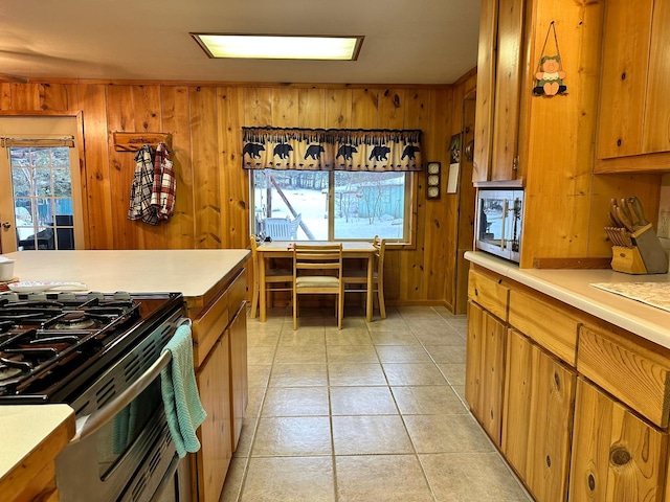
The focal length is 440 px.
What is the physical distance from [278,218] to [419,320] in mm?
1862

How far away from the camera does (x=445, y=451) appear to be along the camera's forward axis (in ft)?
6.99

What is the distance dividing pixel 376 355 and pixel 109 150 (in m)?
3.40

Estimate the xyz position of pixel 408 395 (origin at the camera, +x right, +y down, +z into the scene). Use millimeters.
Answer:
(455, 894, 2719)

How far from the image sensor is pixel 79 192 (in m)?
4.58

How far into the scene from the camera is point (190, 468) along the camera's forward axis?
1416 mm

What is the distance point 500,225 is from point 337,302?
2.29 meters

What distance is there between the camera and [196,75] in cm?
425

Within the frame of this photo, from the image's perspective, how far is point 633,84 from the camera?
64.2 inches

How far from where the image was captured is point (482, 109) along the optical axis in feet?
7.44

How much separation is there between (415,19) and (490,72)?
3.14 feet

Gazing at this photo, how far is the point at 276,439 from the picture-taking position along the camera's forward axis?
223 cm

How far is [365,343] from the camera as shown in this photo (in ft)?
12.1

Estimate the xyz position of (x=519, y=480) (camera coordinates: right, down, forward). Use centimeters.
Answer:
(77, 96, 185)

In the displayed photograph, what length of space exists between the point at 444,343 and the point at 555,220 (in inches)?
80.2

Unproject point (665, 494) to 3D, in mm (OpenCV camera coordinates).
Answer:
(775, 571, 1035)

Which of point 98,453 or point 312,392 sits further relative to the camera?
point 312,392

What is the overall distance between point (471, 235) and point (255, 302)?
2.28 metres

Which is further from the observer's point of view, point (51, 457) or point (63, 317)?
point (63, 317)

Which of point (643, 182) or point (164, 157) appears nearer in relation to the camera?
point (643, 182)

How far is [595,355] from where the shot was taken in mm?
1302

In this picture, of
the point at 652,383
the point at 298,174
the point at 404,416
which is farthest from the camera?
the point at 298,174

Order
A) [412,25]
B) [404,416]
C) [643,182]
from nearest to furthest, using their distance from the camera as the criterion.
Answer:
1. [643,182]
2. [404,416]
3. [412,25]
